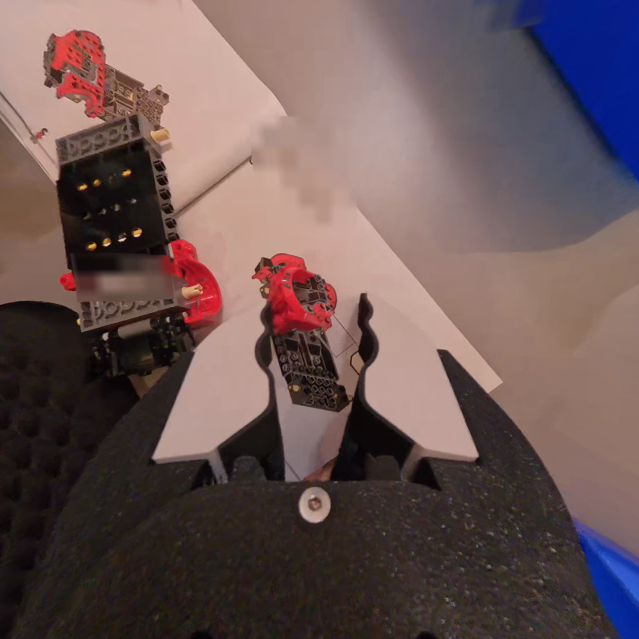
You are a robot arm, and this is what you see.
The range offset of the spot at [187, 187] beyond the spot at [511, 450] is 9.1 centimeters.
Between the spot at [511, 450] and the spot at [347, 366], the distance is 9.3 centimeters.
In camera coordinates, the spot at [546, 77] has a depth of 15.4 centimeters.
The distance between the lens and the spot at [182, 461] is 6.1 centimeters.
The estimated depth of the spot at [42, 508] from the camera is 13.3 centimeters.
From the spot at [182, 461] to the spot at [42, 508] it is 14.2 centimeters.
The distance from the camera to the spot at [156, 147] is 14.5 centimeters.
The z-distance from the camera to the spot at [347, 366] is 15.0 centimeters.
